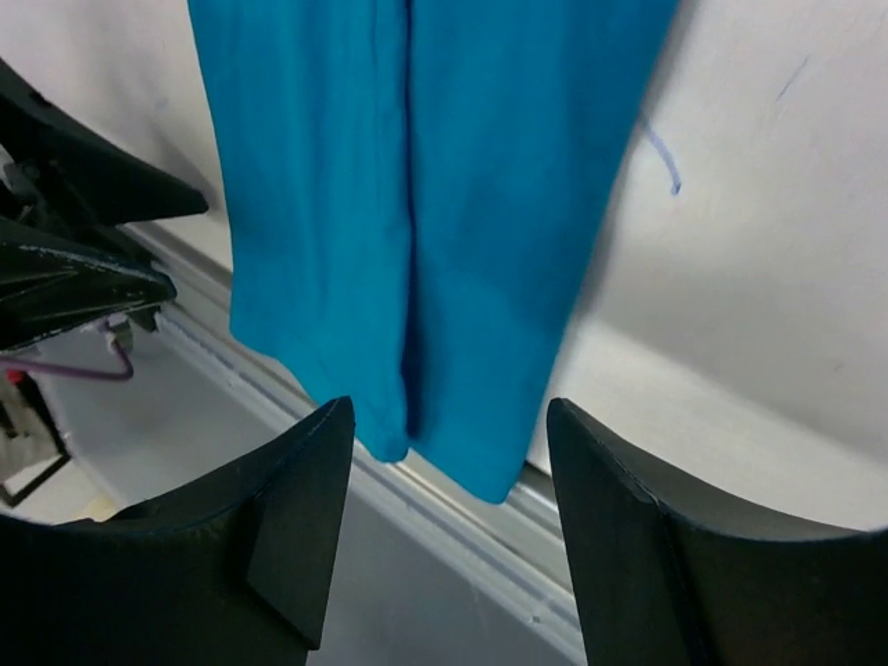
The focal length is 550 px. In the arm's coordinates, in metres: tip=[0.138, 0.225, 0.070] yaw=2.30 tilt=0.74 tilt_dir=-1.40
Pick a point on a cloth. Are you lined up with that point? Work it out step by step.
Cloth: at (421, 151)
Going straight down, the gripper lands at: (547, 333)
Gap right in the picture ≈ -0.051 m
Gap up in the picture ≈ 0.055 m
Picture right, in the arm's axes = (cos(yaw), sin(yaw)) = (cos(2.30), sin(2.30)) = (-0.666, 0.746)
Picture up, in the arm's axes = (-sin(yaw), cos(yaw)) = (-0.746, -0.666)
Move = gap right * picture right + gap up * picture up = -0.051 * (-0.666, 0.746) + 0.055 * (-0.746, -0.666) = (-0.007, -0.075) m
Goal = tip + move = (0.138, 0.225) + (-0.007, -0.075) = (0.131, 0.150) m
Distance to move = sqrt((-0.007)^2 + (-0.075)^2) = 0.075 m
Lined up (within 0.02 m)? 0.075 >= 0.02, so no
